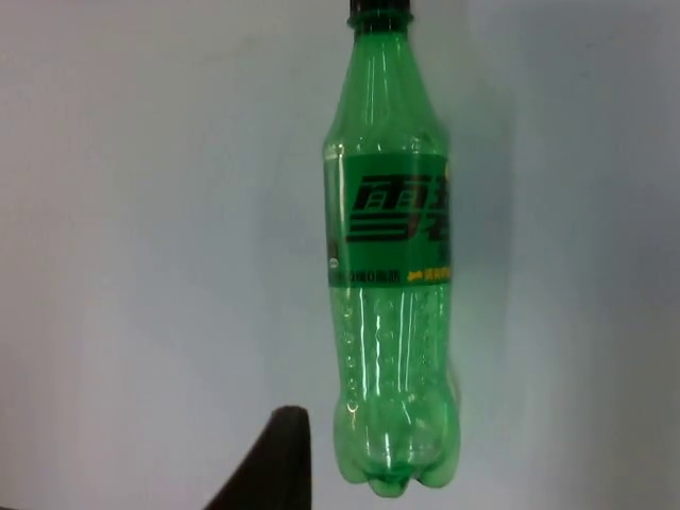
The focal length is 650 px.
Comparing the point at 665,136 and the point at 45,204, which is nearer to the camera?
the point at 665,136

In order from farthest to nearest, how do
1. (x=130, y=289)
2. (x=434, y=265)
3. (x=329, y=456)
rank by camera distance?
(x=130, y=289) → (x=329, y=456) → (x=434, y=265)

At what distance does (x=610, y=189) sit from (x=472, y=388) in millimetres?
121

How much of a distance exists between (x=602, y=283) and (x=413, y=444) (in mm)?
124

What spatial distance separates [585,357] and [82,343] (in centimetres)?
29.0

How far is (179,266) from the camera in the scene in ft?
1.247

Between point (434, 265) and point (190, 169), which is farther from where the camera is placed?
point (190, 169)

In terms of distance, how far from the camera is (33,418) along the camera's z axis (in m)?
0.411

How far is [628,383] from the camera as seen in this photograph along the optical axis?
0.320 m

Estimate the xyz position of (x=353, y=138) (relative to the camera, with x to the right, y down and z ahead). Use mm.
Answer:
(7, -61, 294)

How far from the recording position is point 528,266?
1.082 feet

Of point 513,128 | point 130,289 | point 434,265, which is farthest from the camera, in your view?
point 130,289

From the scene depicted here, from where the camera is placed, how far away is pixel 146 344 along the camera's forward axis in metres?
0.388

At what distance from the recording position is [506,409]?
1.102 ft

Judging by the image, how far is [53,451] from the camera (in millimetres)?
408

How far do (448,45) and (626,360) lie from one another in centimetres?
18.2

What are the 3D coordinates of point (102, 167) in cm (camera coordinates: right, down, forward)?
(-14.1, -6.4, 39.0)

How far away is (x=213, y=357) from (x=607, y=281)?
218 millimetres

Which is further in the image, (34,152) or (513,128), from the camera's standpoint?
(34,152)

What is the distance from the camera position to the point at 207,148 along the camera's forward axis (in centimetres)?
37.2

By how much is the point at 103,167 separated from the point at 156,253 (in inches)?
2.43

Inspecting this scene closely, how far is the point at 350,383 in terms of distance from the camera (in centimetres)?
30.6

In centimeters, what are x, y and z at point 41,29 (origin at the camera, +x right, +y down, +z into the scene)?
(-18.0, -14.9, 39.7)
